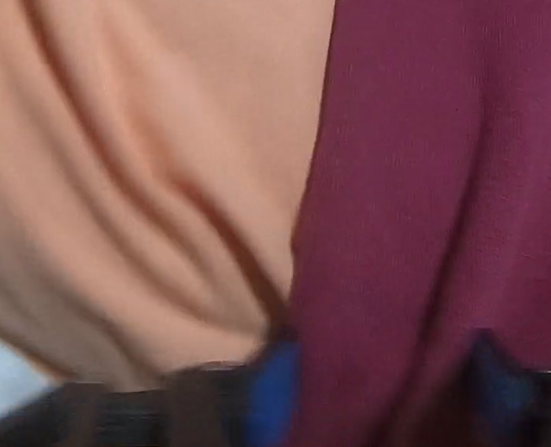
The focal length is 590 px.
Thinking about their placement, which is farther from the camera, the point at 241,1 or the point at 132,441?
the point at 241,1

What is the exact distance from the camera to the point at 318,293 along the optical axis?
0.15 metres

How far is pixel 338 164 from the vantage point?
165 mm

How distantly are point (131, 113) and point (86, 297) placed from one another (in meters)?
0.05

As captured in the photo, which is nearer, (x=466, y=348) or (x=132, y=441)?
(x=132, y=441)

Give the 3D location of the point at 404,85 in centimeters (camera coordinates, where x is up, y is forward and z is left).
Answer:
(4.2, 17.5, -3.8)

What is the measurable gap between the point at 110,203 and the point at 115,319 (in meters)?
0.03

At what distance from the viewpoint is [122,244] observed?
0.498ft

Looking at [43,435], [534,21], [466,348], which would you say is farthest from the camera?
[534,21]

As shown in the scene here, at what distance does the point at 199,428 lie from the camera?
8.7 centimetres

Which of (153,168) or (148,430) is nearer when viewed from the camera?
(148,430)

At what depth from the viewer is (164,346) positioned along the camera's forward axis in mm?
151

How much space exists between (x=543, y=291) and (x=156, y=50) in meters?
0.13

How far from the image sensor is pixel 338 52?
0.17 metres

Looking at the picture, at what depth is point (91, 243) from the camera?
151mm

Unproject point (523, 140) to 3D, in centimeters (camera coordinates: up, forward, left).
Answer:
(2.6, 17.2, -7.6)

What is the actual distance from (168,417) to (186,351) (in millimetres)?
61

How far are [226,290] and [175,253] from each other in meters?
0.02

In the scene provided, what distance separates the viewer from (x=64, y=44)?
0.483 ft

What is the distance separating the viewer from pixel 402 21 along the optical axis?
0.18 m

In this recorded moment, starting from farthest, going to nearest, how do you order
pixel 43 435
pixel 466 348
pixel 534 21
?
1. pixel 534 21
2. pixel 466 348
3. pixel 43 435

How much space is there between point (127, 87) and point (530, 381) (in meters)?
0.12

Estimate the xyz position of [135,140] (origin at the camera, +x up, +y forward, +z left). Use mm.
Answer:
(21, 150, 36)
